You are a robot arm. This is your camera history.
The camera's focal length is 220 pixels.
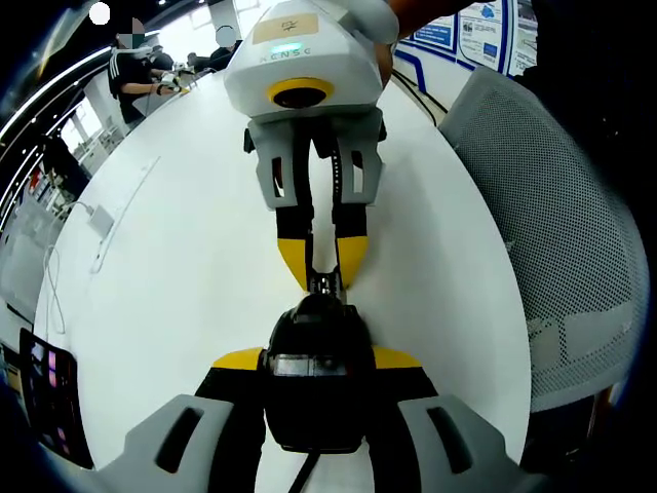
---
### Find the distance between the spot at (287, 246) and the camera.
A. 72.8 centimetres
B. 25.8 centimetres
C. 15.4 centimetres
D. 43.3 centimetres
C

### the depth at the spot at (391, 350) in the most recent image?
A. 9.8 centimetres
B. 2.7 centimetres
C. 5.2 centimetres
A

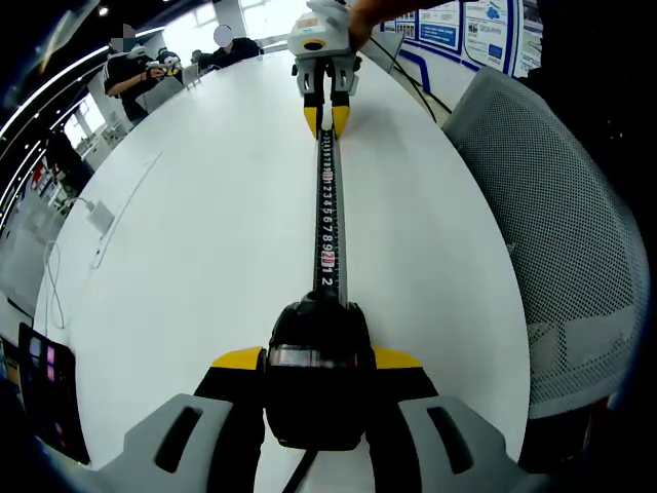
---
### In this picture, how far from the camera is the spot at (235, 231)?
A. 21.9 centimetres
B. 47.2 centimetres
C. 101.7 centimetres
A

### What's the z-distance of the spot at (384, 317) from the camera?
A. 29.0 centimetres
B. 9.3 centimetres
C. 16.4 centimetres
C

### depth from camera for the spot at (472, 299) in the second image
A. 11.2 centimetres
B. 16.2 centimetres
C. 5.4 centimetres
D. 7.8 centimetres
B

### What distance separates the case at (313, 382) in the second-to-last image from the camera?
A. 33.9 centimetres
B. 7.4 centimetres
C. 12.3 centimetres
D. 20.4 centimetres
B

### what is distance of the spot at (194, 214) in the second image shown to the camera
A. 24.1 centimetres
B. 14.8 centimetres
A

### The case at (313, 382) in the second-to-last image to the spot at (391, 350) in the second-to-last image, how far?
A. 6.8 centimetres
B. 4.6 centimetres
B

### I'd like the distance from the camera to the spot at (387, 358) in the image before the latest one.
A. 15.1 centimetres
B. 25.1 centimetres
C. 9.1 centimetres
C

